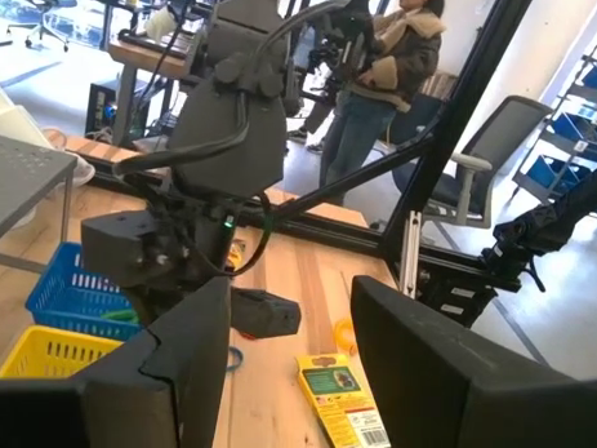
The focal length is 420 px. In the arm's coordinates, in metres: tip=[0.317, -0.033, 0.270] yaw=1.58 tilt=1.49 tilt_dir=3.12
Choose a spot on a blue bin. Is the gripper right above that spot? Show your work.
Blue bin: pixel (72, 297)
Spot straight below the gripper: below the image
Gap right in the image ≈ -0.151 m
Gap up in the image ≈ 0.294 m
Image right, in the arm's axes = (cos(yaw), sin(yaw)) = (cos(1.58), sin(1.58)) = (-0.009, 1.000)
Image up, in the arm's axes = (-sin(yaw), cos(yaw)) = (-1.000, -0.009)
Move = gap right × image right + gap up × image up = -0.151 × (-0.009, 1.000) + 0.294 × (-1.000, -0.009) = (-0.293, -0.154) m
New position = tip + move = (0.317, -0.033) + (-0.293, -0.154) = (0.024, -0.187) m
Length of the move = √((-0.293)² + (-0.154)²) = 0.331 m
Lined up (within 0.02 m)? 0.331 ≥ 0.02, so no
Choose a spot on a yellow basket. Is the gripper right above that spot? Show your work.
Yellow basket: pixel (53, 351)
Spot straight below the gripper: below the image
Gap right in the image ≈ -0.127 m
Gap up in the image ≈ 0.184 m
Image right, in the arm's axes = (cos(yaw), sin(yaw)) = (cos(1.58), sin(1.58)) = (-0.009, 1.000)
Image up, in the arm's axes = (-sin(yaw), cos(yaw)) = (-1.000, -0.009)
Move = gap right × image right + gap up × image up = -0.127 × (-0.009, 1.000) + 0.184 × (-1.000, -0.009) = (-0.183, -0.129) m
New position = tip + move = (0.317, -0.033) + (-0.183, -0.129) = (0.134, -0.162) m
Length of the move = √((-0.183)² + (-0.129)²) = 0.224 m
Lined up (within 0.02 m)? 0.224 ≥ 0.02, so no
